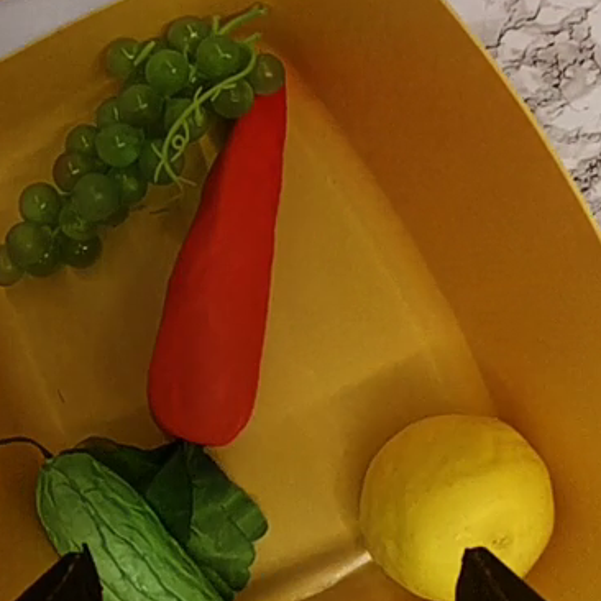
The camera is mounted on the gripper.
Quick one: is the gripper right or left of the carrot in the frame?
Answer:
right
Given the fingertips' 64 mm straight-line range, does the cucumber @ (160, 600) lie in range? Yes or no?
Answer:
no
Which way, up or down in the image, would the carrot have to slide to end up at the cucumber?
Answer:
down
